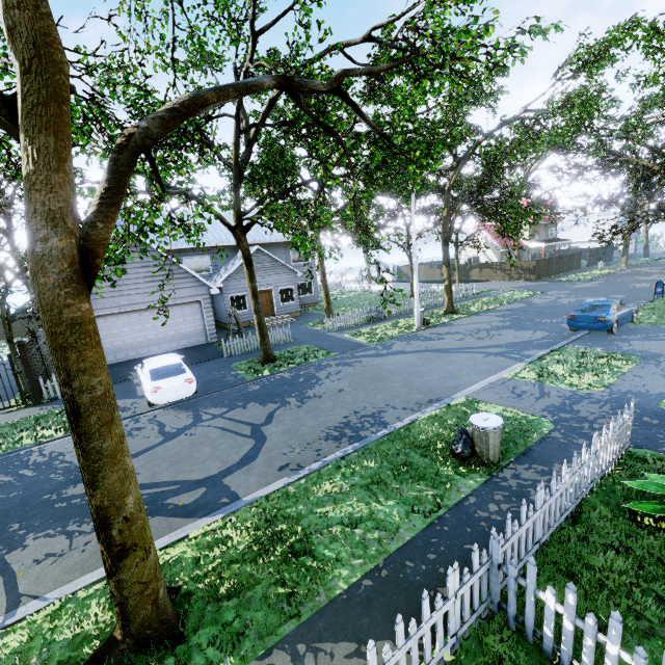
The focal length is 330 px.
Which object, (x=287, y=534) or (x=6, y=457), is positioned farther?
(x=6, y=457)

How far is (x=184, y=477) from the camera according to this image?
7984 millimetres

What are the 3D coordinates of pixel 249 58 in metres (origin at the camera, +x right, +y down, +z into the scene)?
(-2.60, -8.62, 10.47)

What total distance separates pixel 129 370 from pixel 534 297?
93.0 ft

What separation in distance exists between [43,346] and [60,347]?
17627mm

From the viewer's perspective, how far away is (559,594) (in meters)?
4.38

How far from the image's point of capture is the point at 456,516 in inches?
231

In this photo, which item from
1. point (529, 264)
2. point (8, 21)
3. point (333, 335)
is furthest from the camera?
point (529, 264)

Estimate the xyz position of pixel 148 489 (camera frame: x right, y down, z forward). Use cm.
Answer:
(-425, 363, 766)

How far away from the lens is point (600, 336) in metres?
15.3

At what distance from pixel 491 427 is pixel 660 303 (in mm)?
20616

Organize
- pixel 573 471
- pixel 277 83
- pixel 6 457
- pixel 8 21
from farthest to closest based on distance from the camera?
pixel 6 457 → pixel 573 471 → pixel 277 83 → pixel 8 21

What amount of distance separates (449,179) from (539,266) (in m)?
21.7

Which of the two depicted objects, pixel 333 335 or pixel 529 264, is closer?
pixel 333 335

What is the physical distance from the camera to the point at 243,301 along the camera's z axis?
24828 mm

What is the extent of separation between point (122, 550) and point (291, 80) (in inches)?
264

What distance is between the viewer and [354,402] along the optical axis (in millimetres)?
11070

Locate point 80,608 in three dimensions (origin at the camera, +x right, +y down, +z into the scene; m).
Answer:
(-3.79, 4.15, 5.01)

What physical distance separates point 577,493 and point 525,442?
2230mm

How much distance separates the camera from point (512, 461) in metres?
7.17

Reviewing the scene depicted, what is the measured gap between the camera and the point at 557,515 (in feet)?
17.3

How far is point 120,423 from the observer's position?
3906mm

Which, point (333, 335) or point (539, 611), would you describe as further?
point (333, 335)
